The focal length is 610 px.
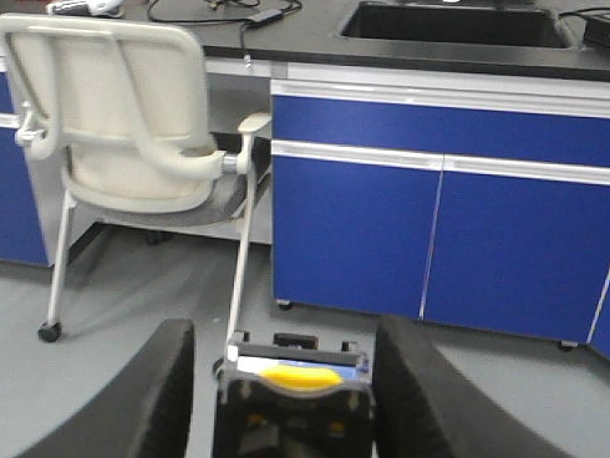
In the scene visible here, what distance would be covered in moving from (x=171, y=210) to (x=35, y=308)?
662 millimetres

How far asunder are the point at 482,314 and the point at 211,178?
2.557ft

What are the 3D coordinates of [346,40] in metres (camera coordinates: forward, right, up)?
(1.391, 0.094, 0.427)

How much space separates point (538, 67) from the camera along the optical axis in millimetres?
1241

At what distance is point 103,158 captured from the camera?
135.2 cm

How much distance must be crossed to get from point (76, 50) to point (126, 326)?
81.7cm

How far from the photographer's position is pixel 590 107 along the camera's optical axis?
127.4cm

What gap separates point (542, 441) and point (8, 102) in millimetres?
1689

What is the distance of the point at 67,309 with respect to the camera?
175.9cm

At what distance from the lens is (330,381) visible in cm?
10.7

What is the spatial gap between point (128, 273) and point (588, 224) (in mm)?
1292

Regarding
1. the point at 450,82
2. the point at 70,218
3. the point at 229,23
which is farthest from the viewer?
the point at 70,218

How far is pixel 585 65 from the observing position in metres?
1.241

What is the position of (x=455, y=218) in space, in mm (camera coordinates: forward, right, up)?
(1460, 350, 25)

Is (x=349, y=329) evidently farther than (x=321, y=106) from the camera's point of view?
Yes

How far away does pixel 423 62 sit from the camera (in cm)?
127.3

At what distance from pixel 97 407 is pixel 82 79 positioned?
4.031ft

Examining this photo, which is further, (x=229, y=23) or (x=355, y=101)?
(x=229, y=23)

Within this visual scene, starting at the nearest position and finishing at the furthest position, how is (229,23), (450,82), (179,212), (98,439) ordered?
(98,439) < (450,82) < (179,212) < (229,23)

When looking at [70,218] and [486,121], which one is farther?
[70,218]

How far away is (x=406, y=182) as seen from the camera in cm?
143.5

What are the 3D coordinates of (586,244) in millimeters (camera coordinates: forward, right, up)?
(1434, 638, -35)

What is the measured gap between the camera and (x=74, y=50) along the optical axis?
115.3 cm
